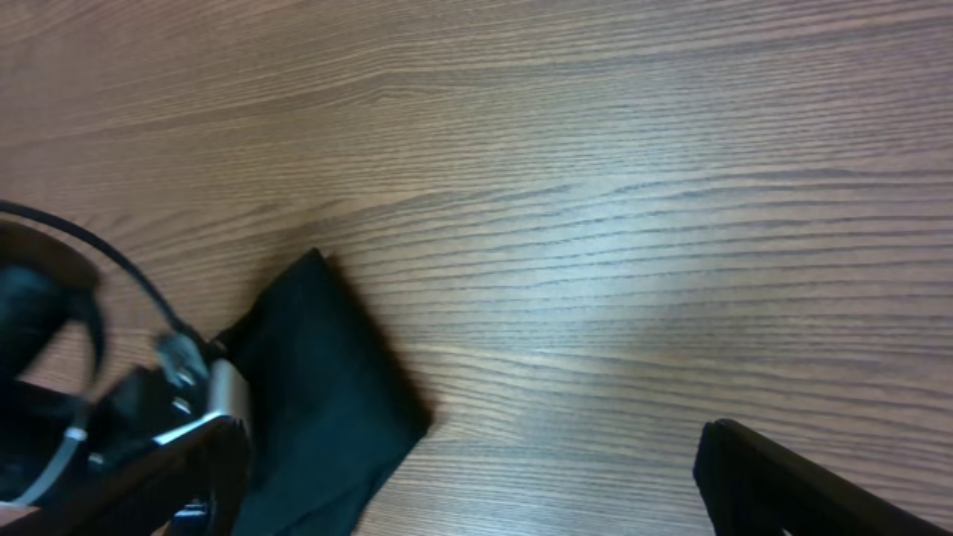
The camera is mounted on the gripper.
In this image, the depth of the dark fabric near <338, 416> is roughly 14.3 inches.
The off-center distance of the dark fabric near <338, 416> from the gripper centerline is 4.0 inches to the left.
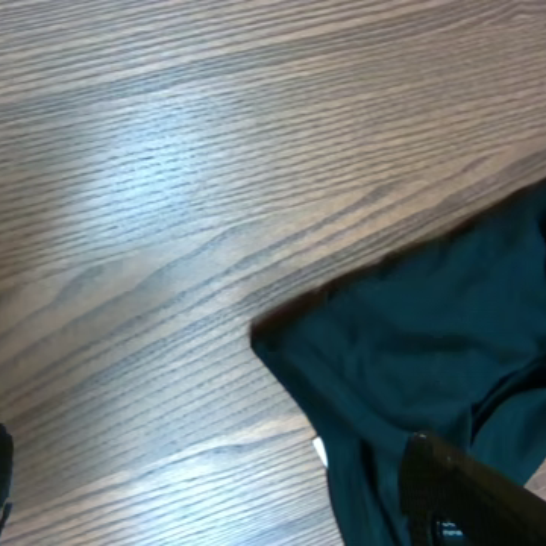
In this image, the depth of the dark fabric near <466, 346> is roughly 12.2 inches.
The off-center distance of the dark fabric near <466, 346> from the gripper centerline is 6.4 inches to the right.
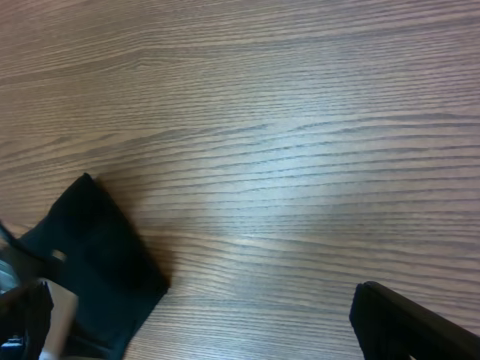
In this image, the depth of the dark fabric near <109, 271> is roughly 15.0 inches.
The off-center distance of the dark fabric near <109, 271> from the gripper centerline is 4.3 inches to the left.
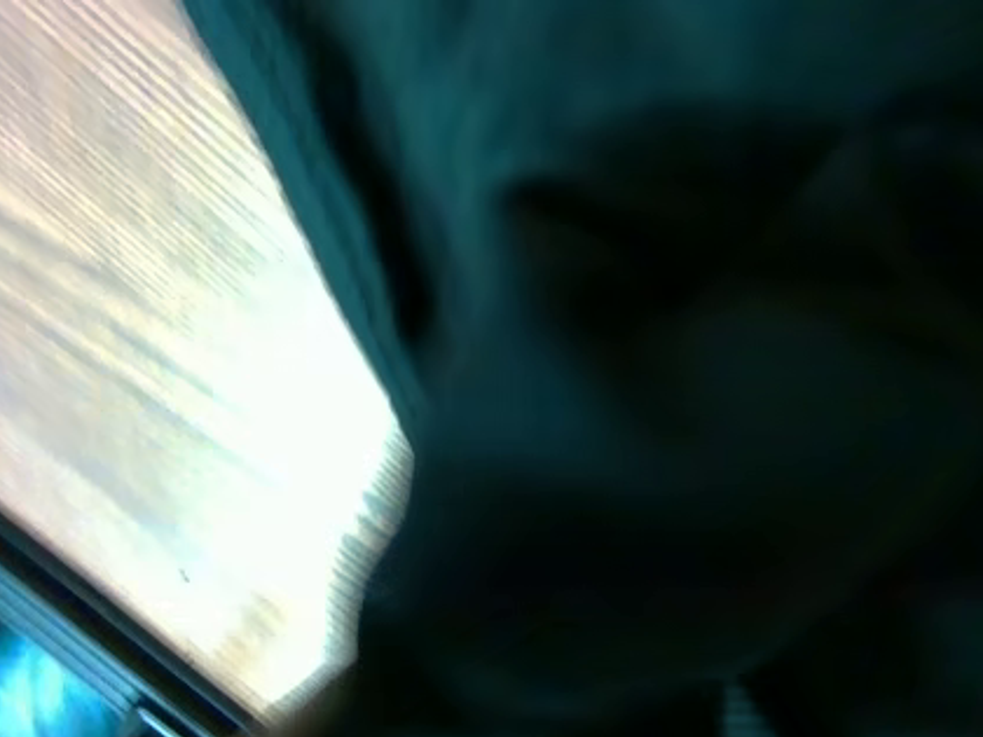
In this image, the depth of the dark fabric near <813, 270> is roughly 4.9 inches.
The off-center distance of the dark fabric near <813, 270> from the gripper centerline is 1.7 inches to the right.
